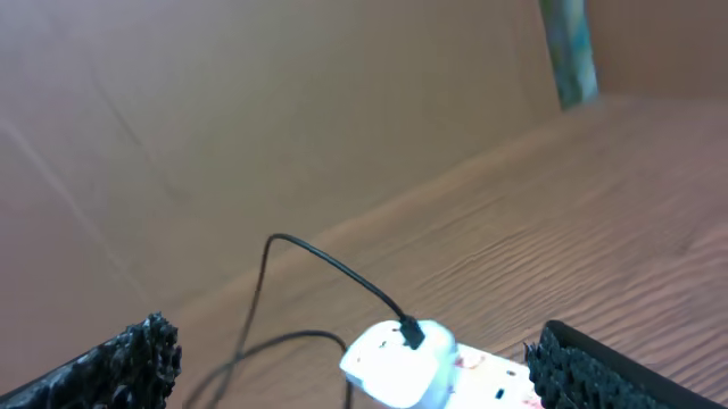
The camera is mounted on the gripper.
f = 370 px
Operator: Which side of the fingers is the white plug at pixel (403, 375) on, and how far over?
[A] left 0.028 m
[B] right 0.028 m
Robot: B
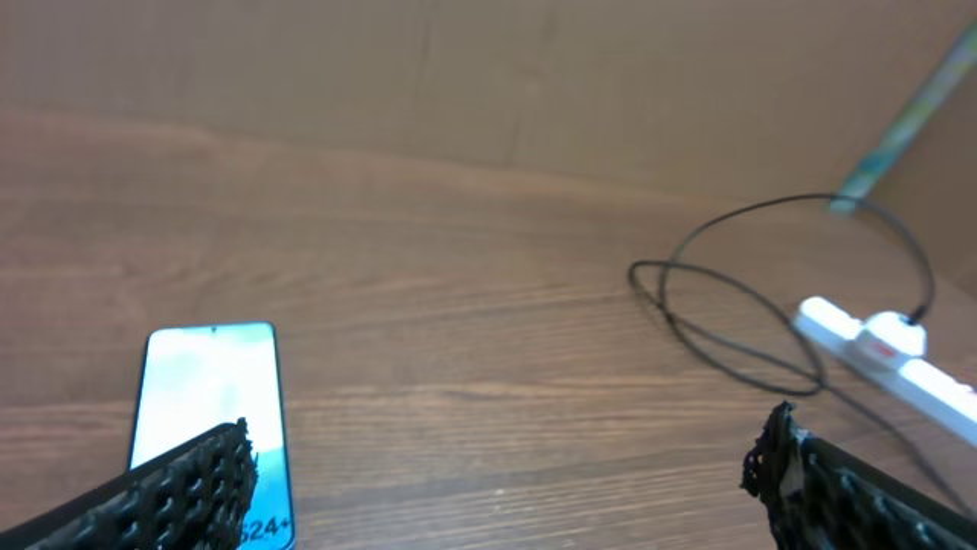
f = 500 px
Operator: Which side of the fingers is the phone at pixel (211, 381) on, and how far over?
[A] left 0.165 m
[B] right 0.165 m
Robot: A
